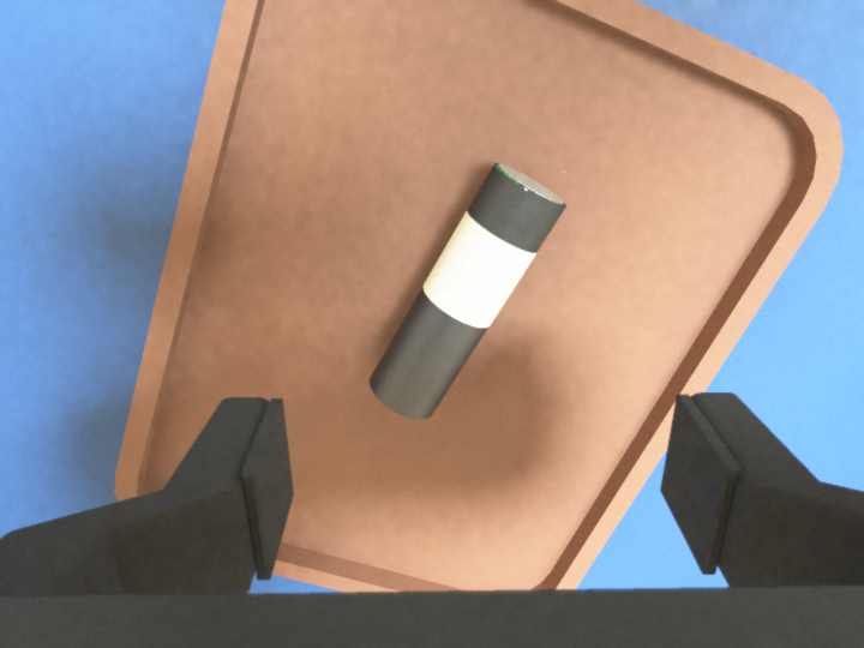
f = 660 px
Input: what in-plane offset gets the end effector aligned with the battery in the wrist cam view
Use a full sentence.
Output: The alignment correction needed for the battery in the gripper's own frame is 0 mm left and 13 mm up.
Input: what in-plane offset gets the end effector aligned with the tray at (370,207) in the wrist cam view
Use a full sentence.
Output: The alignment correction needed for the tray in the gripper's own frame is 25 mm left and 29 mm up.
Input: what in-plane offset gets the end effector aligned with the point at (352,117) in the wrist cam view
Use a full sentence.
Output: The alignment correction needed for the point at (352,117) in the gripper's own frame is 28 mm left and 53 mm up.
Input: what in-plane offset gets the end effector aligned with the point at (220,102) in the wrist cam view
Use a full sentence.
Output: The alignment correction needed for the point at (220,102) in the gripper's own frame is 59 mm left and 57 mm up.
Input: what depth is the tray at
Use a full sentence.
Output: Judging by eye, the tray is 177 mm from the camera.
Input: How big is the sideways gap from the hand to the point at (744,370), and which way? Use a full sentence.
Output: The left-right offset of the point at (744,370) with respect to the end effector is 90 mm right.
